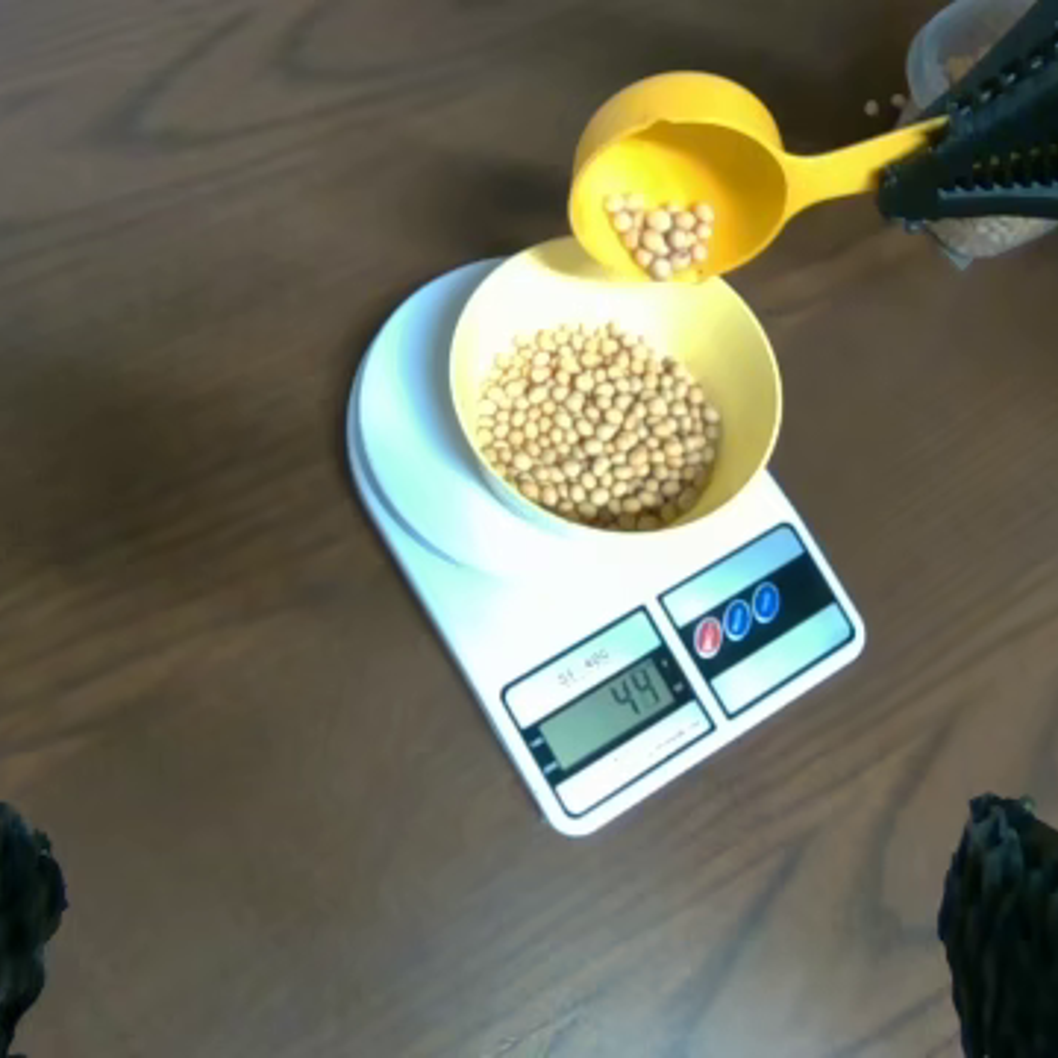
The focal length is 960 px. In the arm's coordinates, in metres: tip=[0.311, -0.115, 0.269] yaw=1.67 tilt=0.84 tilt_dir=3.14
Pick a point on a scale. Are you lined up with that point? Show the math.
Scale: pixel (630, 656)
Spot straight below the gripper: (421, 898)
Error right in the image: about 0.077 m
Error up in the image: about 0.088 m
Image right, in the arm's axes = (cos(yaw), sin(yaw)) = (cos(1.67), sin(1.67)) = (-0.099, 0.995)
Image up, in the arm's axes = (-sin(yaw), cos(yaw)) = (-0.995, -0.099)
Move = error right * image right + error up * image up = 0.077 * (-0.099, 0.995) + 0.088 * (-0.995, -0.099) = (-0.095, 0.068) m
Goal = tip + move = (0.311, -0.115) + (-0.095, 0.068) = (0.216, -0.047) m
Distance to move = sqrt((-0.095)^2 + 0.068^2) = 0.117 m
Lined up (within 0.02 m)? 0.117 >= 0.02, so no
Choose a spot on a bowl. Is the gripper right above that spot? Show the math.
Bowl: pixel (551, 289)
Spot straight below the gripper: (421, 898)
Error right in the image: about 0.039 m
Error up in the image: about 0.220 m
Image right, in the arm's axes = (cos(yaw), sin(yaw)) = (cos(1.67), sin(1.67)) = (-0.099, 0.995)
Image up, in the arm's axes = (-sin(yaw), cos(yaw)) = (-0.995, -0.099)
Move = error right * image right + error up * image up = 0.039 * (-0.099, 0.995) + 0.220 * (-0.995, -0.099) = (-0.223, 0.017) m
Goal = tip + move = (0.311, -0.115) + (-0.223, 0.017) = (0.088, -0.098) m
Distance to move = sqrt((-0.223)^2 + 0.017^2) = 0.224 m
Lined up (within 0.02 m)? 0.224 >= 0.02, so no
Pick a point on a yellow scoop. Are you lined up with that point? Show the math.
Yellow scoop: pixel (683, 142)
Spot straight below the gripper: (421, 898)
Error right in the image: about 0.064 m
Error up in the image: about 0.206 m
Image right, in the arm's axes = (cos(yaw), sin(yaw)) = (cos(1.67), sin(1.67)) = (-0.099, 0.995)
Image up, in the arm's axes = (-sin(yaw), cos(yaw)) = (-0.995, -0.099)
Move = error right * image right + error up * image up = 0.064 * (-0.099, 0.995) + 0.206 * (-0.995, -0.099) = (-0.211, 0.043) m
Goal = tip + move = (0.311, -0.115) + (-0.211, 0.043) = (0.100, -0.072) m
Distance to move = sqrt((-0.211)^2 + 0.043^2) = 0.215 m
Lined up (within 0.02 m)? 0.215 >= 0.02, so no
